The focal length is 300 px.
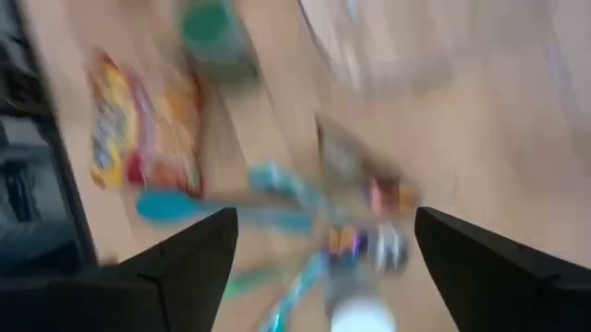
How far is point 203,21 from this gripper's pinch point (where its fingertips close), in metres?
0.18

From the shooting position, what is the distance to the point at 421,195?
12.01 inches

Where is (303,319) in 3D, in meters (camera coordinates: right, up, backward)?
(0.006, -0.156, -0.308)

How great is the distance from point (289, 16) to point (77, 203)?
0.31 metres

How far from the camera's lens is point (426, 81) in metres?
0.31

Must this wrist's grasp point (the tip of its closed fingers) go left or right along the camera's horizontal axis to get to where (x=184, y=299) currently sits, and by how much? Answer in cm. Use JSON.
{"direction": "left", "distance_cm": 3.6}

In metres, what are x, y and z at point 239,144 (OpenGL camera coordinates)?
(-0.060, 0.026, -0.316)

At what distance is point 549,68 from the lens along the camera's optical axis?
0.991 ft

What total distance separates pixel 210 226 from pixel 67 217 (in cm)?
32.7

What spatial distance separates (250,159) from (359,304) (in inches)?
6.94

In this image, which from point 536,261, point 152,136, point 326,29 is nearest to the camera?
point 536,261

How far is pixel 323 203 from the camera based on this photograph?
0.31m

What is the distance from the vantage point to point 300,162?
31.2 cm

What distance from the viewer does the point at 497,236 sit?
0.260 ft

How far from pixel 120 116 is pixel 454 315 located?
306 millimetres

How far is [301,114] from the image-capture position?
0.31 metres

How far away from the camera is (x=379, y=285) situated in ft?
1.00

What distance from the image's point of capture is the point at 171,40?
0.32 meters

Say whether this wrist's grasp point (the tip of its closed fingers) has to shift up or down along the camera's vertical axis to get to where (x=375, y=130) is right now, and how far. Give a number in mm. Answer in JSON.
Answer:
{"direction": "up", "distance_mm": 58}

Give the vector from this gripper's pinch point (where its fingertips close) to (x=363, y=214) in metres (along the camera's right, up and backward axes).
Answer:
(0.057, -0.028, -0.198)

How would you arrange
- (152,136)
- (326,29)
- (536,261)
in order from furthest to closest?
(326,29)
(152,136)
(536,261)

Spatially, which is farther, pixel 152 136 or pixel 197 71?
pixel 197 71

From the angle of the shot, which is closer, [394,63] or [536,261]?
[536,261]

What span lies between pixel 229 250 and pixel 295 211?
21.5 cm

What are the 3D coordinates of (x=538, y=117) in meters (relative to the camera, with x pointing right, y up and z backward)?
(0.245, 0.052, -0.302)
